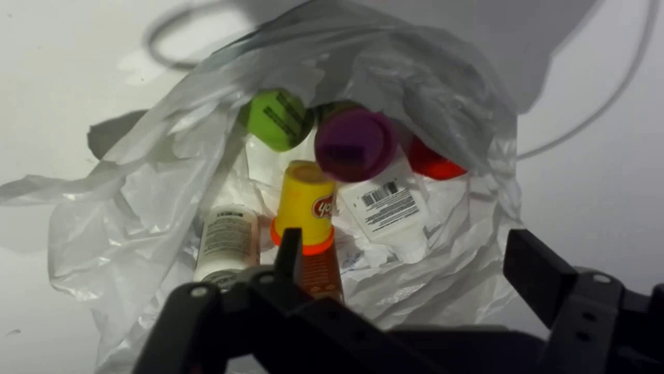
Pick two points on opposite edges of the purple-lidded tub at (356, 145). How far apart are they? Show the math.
Physical size ≈ 5.0 cm
Edge pixels: (317, 132), (393, 159)
Size in pixels = √((393 − 317)² + (159 − 132)²) = 81 px
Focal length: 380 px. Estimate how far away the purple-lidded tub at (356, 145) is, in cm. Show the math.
Depth = focal length × physical size ÷ size in pixels = 380 × 5.0 ÷ 81 = 23.5 cm
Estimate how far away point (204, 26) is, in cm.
22.4
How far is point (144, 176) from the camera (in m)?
0.191
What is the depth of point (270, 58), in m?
0.198
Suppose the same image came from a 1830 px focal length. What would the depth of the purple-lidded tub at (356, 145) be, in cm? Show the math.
Depth = focal length × physical size ÷ size in pixels = 1830 × 5.0 ÷ 81 = 113.0 cm
